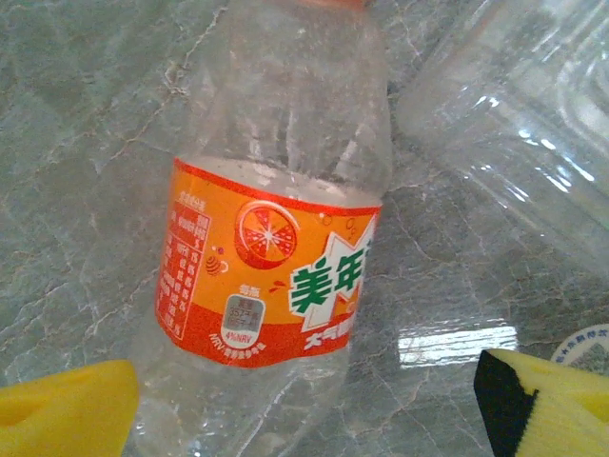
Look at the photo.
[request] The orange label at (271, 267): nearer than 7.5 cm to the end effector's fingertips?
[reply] Yes.
